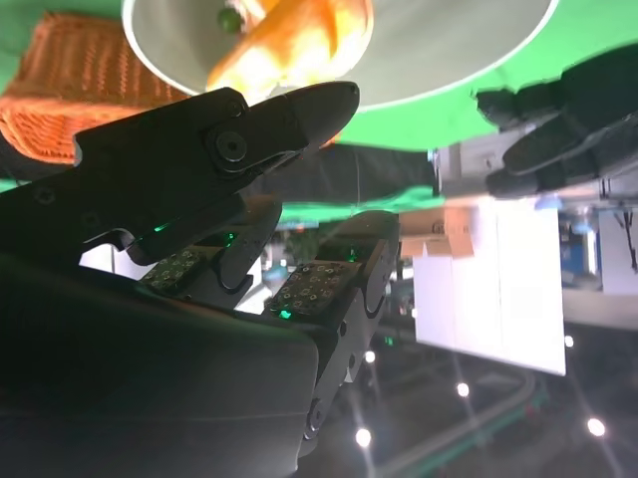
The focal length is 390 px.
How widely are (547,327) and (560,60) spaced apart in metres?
2.389

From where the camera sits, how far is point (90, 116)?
0.927ft

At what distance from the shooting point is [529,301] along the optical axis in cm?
248.9

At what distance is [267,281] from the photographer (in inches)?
71.07

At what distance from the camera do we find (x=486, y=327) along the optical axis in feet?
8.975

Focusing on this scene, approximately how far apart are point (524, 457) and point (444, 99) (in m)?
4.189

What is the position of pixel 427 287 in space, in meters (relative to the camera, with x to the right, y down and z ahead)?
(0.831, 0.398, 3.117)

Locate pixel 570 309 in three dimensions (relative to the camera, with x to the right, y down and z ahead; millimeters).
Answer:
(2981, 863, 4640)

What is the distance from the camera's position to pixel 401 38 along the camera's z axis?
0.909 feet

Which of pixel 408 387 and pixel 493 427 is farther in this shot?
pixel 408 387

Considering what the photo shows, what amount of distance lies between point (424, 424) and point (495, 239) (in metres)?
2.880

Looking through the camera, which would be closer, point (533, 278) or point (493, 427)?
point (533, 278)

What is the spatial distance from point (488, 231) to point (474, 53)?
8.612 feet

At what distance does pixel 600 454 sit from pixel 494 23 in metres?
4.639

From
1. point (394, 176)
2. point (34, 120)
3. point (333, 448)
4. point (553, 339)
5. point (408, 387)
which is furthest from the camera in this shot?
point (408, 387)

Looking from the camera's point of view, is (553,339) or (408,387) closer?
(553,339)

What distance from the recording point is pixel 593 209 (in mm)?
2571

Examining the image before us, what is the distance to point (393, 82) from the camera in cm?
28.8

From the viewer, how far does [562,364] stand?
2.372 meters

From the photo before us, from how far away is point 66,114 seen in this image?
277 mm

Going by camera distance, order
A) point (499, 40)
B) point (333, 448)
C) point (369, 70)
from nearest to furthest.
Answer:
point (499, 40) → point (369, 70) → point (333, 448)

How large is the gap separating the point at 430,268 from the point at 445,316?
0.387 meters

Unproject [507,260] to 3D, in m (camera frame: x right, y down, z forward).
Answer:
(1.228, 0.151, 2.577)
